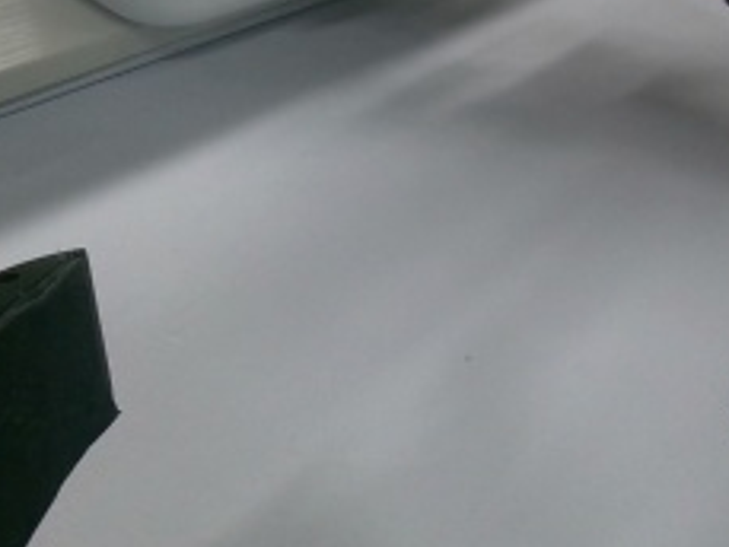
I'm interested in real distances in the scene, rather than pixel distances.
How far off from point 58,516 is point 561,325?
0.417ft

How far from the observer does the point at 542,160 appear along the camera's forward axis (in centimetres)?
23.0

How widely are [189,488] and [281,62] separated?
0.163 metres

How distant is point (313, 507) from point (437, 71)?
0.174 metres

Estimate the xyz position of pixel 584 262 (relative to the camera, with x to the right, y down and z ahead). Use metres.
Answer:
(0.064, -0.003, 0.200)

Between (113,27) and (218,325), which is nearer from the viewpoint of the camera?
(218,325)

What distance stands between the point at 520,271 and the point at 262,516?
0.099 meters

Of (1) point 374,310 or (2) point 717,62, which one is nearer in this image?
(1) point 374,310

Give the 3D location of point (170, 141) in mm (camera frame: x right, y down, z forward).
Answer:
(-60, -40, 215)

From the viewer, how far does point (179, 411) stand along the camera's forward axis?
0.153 metres

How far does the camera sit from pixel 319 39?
26.4cm

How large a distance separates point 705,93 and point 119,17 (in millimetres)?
219

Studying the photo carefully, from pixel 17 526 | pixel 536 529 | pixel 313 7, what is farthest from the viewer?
pixel 313 7

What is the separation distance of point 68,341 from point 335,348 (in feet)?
0.299

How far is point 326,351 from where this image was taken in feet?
0.553

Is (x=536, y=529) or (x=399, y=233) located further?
(x=399, y=233)

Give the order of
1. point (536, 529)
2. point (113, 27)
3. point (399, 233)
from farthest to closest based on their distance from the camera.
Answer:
point (113, 27) > point (399, 233) > point (536, 529)

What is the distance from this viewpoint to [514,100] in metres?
0.252

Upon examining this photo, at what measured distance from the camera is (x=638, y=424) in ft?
0.538

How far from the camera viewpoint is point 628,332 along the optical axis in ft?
0.602

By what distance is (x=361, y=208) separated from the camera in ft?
0.671

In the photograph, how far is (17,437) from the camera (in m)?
0.073

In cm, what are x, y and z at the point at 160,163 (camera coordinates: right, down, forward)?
(-6.0, -3.3, 20.8)
